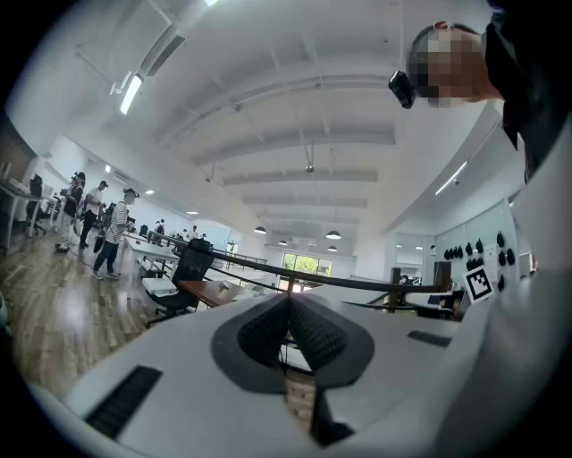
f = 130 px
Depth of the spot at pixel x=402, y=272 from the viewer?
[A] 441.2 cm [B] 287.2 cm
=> B
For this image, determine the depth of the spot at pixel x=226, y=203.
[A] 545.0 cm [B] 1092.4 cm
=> A
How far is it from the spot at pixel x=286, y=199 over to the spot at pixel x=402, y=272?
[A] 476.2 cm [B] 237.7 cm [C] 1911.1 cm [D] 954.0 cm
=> A
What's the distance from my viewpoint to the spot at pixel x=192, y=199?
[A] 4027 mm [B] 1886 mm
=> A
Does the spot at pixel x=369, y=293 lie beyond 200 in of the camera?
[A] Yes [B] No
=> B
